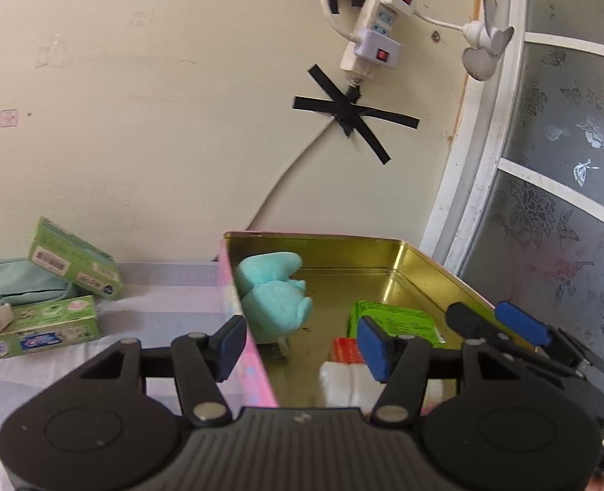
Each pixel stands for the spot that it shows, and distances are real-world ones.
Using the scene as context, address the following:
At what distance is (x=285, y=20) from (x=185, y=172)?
254 mm

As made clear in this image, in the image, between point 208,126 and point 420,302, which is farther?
point 420,302

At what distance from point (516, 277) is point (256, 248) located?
46.7 centimetres

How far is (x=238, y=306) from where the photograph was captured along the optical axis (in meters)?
0.257

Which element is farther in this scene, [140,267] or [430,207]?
[430,207]

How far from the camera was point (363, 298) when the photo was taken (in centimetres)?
45.5

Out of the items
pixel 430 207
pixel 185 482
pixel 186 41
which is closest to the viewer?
pixel 185 482

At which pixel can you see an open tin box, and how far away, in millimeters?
(391, 255), 520 millimeters

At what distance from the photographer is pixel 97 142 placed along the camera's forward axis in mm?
325

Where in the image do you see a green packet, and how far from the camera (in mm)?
(395, 321), 352 mm

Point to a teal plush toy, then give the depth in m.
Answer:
(275, 299), 0.305 m

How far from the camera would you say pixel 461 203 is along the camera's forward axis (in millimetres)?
566

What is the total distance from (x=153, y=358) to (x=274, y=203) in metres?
0.391

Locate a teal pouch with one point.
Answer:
[19,282]

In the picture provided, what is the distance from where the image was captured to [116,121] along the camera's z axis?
1.067ft

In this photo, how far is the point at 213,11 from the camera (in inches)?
11.98

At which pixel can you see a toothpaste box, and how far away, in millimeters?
(48,332), 215 millimeters

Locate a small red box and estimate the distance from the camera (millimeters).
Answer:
[346,350], 295 millimeters

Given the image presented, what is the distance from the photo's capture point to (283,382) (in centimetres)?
27.3

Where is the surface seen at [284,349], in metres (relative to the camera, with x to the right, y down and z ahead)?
(-0.018, 0.108, 0.309)

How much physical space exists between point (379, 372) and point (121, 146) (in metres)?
0.397

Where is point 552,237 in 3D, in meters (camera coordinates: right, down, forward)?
(0.430, -0.017, 0.403)

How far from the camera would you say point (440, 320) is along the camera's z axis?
41.6 centimetres
